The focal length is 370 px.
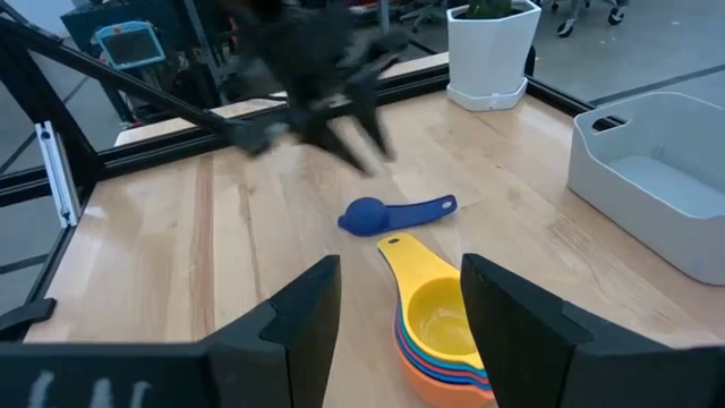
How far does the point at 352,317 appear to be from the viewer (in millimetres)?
327

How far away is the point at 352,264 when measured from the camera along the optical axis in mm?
376

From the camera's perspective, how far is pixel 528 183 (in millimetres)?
440

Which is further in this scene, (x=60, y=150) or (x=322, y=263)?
(x=60, y=150)

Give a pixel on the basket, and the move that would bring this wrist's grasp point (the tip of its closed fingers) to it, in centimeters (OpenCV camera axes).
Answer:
[656, 180], offset (31.9, -4.7, 30.1)

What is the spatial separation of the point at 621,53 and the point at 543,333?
3471 mm

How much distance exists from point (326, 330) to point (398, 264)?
8.23 inches

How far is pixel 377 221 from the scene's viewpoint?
1.316ft

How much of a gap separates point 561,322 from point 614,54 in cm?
343.3

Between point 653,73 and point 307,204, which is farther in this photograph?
point 653,73

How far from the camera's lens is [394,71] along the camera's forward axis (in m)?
0.734

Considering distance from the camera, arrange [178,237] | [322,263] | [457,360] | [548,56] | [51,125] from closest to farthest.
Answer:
1. [322,263]
2. [457,360]
3. [178,237]
4. [51,125]
5. [548,56]

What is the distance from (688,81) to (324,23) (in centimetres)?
295.8

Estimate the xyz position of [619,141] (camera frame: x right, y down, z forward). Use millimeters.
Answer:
(296, -75, 423)

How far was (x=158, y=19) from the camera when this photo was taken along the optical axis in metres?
2.136

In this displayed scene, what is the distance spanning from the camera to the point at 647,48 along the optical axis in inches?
107.73

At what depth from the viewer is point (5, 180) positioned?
0.572 meters

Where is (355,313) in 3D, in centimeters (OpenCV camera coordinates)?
(-0.8, 9.7, 33.0)
